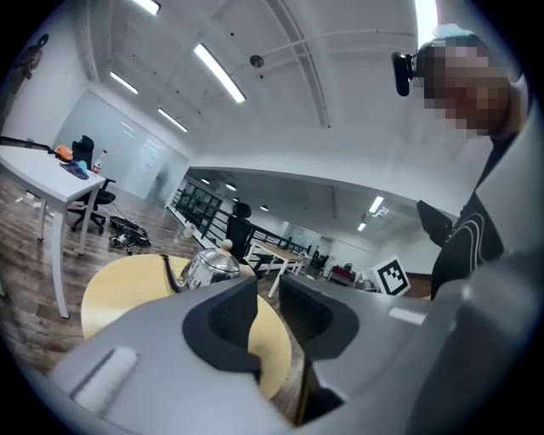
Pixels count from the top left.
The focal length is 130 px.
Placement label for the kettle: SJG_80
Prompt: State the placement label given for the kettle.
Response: SJG_80

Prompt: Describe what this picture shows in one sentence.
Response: A wide-angle view from a gripper shows a shiny metal kettle on a round yellow surface in a large office-like room with desks, chairs and a person at the right.

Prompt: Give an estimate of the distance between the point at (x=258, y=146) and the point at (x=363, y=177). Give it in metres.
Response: Around 2.46 metres

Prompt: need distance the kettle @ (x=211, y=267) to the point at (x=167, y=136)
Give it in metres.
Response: Around 6.01 metres

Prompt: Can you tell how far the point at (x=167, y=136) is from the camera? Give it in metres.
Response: Around 3.65 metres

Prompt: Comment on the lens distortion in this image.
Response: Strong fisheye distortion with dark corners.

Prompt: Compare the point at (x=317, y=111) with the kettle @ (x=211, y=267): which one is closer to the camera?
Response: The kettle @ (x=211, y=267)

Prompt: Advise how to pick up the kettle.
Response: Grip it by its handle, keeping it upright.

